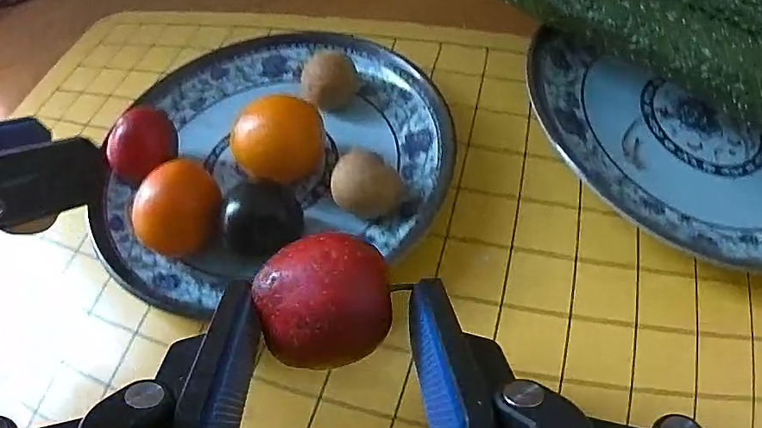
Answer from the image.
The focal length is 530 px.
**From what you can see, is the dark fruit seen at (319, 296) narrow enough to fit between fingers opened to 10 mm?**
no

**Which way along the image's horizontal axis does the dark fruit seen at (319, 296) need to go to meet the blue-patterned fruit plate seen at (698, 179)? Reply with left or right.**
right

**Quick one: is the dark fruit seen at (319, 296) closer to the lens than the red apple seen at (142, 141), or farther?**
closer

